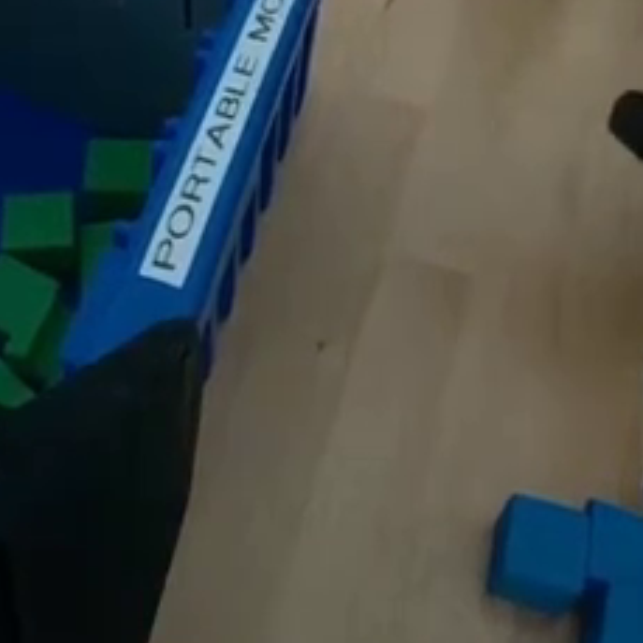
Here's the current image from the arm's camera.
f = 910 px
Which of the two gets the larger horizontal pixel coordinate, the blue rectangular block at (x=543, y=529) or the small green block at (x=37, y=211)?
Answer:
The blue rectangular block.
Would a person facing the camera see the blue rectangular block at (x=543, y=529) to the left of the small green block at (x=37, y=211)?
Answer:
Yes.
